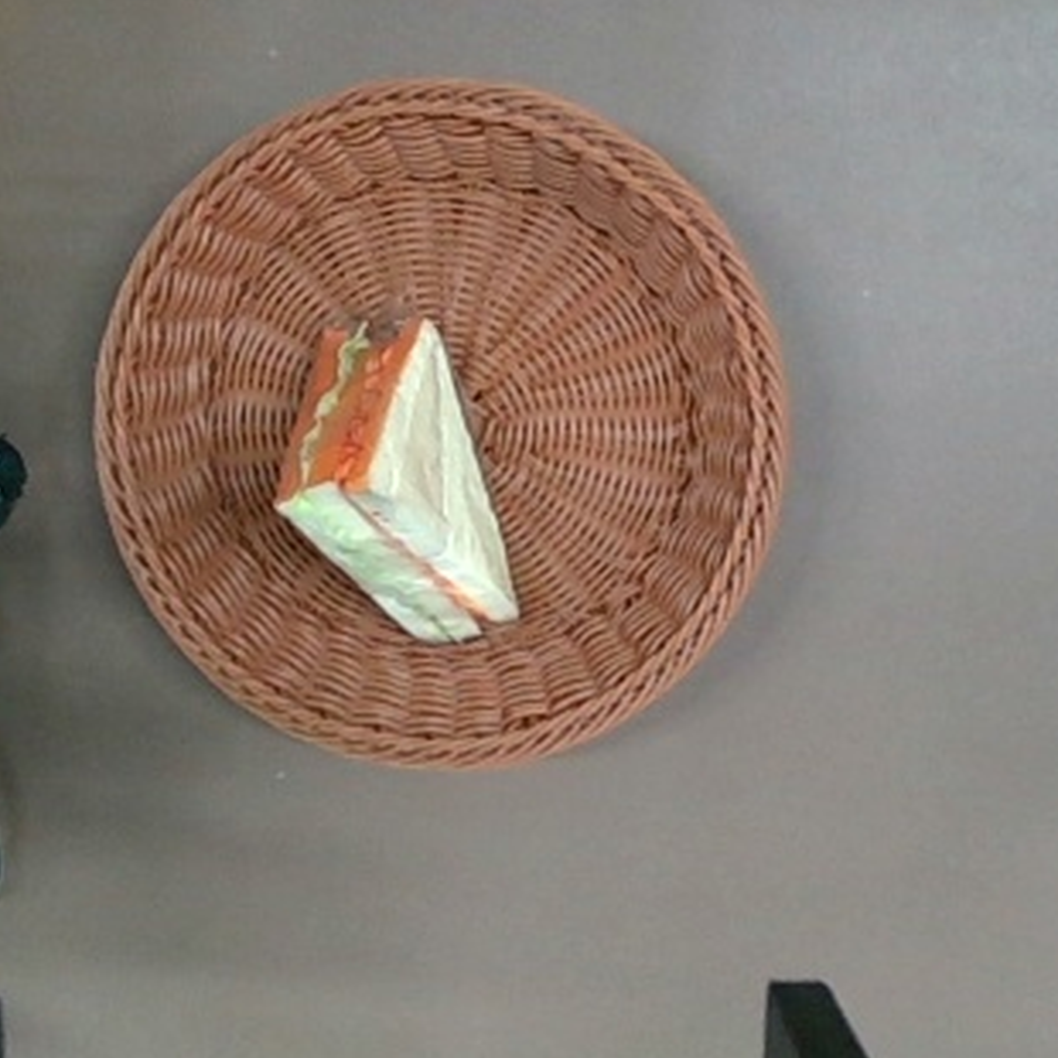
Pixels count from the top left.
**Question:** position of the sandwich wrt camera, x right, y down, z forward, units mm?
**Answer:** -69, 1, 487

